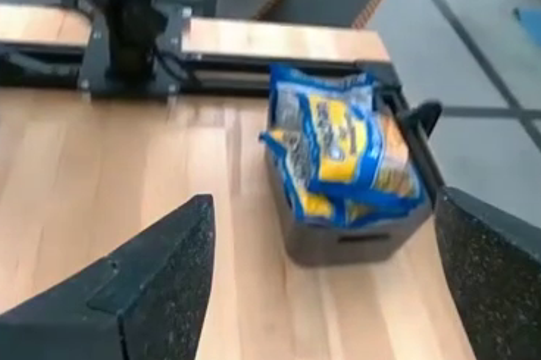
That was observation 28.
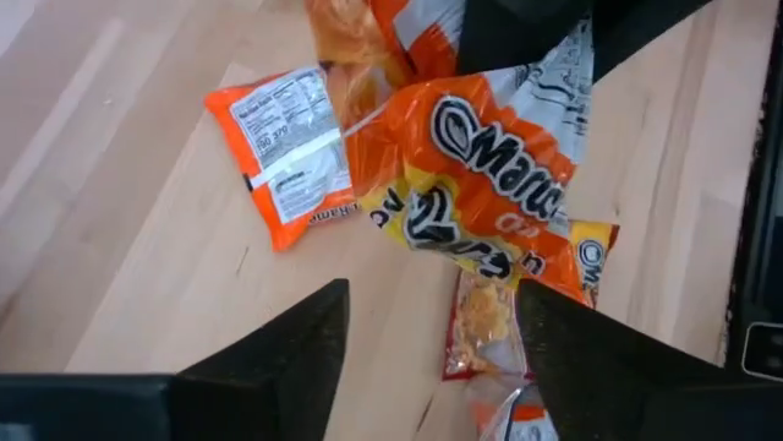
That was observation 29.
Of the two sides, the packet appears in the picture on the left.
